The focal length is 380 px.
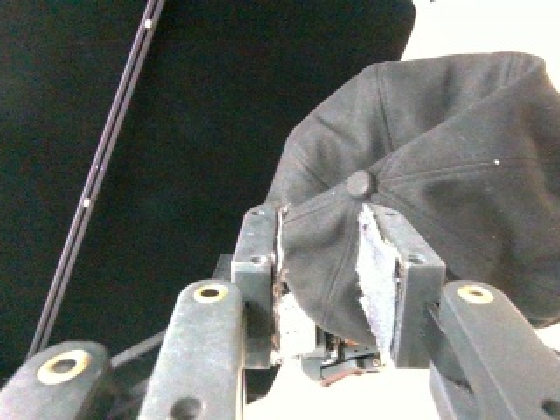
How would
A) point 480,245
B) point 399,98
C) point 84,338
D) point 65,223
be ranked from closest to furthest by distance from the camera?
point 480,245, point 399,98, point 65,223, point 84,338

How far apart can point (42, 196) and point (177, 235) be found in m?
0.395

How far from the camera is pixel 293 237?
0.268m

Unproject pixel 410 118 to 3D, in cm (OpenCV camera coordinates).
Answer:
(8.7, -6.2, 25.3)

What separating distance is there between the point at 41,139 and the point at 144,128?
0.886 ft

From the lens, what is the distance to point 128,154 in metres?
1.135

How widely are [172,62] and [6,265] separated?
755 millimetres

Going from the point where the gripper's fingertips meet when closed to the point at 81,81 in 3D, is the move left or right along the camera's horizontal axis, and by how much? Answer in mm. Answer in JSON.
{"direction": "left", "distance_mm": 551}

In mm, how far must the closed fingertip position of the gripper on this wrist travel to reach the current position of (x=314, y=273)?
155

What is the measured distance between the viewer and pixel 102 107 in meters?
1.069

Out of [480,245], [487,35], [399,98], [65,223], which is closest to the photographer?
[480,245]

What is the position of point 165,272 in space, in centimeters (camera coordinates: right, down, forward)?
(-38.0, 20.6, 126.9)

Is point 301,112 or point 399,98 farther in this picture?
point 301,112

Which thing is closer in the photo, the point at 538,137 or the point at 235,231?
the point at 538,137

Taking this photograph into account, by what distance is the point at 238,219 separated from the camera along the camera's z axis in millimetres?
1304

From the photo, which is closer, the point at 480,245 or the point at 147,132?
the point at 480,245

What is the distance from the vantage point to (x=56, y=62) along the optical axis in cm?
101.1

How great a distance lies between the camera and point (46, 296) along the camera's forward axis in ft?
3.786

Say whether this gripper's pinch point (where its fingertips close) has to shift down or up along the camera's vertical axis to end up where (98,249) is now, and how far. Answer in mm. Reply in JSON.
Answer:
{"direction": "down", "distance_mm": 115}

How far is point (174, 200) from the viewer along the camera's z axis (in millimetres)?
1216

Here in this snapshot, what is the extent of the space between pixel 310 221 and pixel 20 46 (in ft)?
3.547

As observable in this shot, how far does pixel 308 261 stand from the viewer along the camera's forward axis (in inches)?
10.38

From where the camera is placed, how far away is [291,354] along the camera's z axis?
322 mm

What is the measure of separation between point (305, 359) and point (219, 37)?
1.041 meters

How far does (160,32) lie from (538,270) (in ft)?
3.704

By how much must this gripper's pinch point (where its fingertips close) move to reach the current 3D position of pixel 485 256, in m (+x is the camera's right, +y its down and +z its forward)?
(0.102, 0.019, 0.094)

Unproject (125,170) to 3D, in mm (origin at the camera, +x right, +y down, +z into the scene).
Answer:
(-462, -118, 1142)
